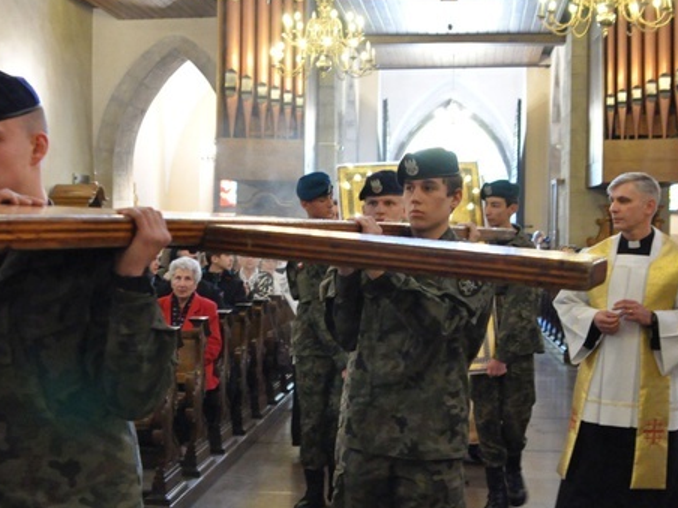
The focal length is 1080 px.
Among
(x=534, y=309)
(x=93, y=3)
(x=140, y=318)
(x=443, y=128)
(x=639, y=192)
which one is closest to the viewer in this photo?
(x=140, y=318)

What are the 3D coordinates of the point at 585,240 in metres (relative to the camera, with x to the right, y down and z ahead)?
(3.65, -0.20, 16.21)

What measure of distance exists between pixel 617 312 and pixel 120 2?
41.1 ft

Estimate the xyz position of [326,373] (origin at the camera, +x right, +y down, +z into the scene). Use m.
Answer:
(-0.07, 0.69, 6.16)

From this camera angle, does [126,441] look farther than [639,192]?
No

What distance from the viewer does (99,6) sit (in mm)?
16133

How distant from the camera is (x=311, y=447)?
6044 mm

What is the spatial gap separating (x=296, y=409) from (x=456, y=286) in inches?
174

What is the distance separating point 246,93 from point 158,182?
10.4 meters

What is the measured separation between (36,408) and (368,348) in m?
1.67

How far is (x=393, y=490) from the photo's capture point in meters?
3.40

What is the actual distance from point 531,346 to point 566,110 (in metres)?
11.1

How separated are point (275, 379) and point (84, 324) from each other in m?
8.33

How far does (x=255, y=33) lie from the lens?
15156 millimetres

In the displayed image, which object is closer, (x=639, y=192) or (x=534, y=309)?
(x=639, y=192)

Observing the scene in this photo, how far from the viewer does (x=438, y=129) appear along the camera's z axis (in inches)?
1285

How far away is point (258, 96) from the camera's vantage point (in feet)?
49.8

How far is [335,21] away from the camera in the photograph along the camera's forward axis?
13200 millimetres

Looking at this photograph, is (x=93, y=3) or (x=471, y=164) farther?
(x=93, y=3)

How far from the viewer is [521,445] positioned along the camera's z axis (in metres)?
6.31

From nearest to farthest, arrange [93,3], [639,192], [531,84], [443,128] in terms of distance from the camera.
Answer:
[639,192] → [93,3] → [531,84] → [443,128]

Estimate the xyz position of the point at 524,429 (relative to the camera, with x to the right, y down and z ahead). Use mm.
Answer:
(1061, 1008, 6249)

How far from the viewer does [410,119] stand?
1201 inches
